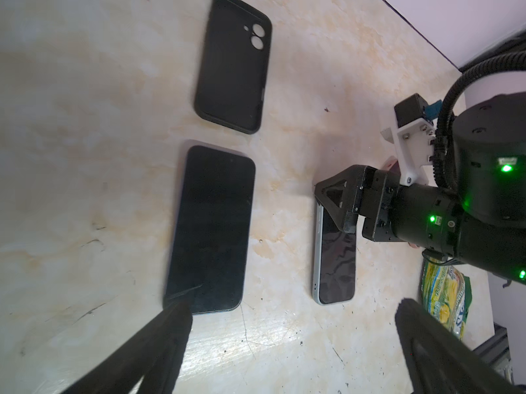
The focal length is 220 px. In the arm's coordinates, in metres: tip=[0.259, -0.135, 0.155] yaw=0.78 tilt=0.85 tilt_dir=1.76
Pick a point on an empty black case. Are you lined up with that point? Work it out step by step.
Empty black case: pixel (233, 64)
Where the gripper would land if lowered straight down: (210, 272)
Gap right in the picture ≈ 0.011 m
Gap up in the picture ≈ 0.214 m
Picture right, in the arm's axes = (cos(yaw), sin(yaw)) = (cos(0.78), sin(0.78)) = (0.711, 0.703)
Picture up, in the arm's axes = (-sin(yaw), cos(yaw)) = (-0.703, 0.711)
Move = gap right × picture right + gap up × picture up = 0.011 × (0.711, 0.703) + 0.214 × (-0.703, 0.711) = (-0.143, 0.160) m
Goal = tip + move = (0.259, -0.135) + (-0.143, 0.160) = (0.116, 0.025) m
Length of the move = √((-0.143)² + 0.160²) = 0.215 m
Lined up (within 0.02 m)? 0.215 ≥ 0.02, so no
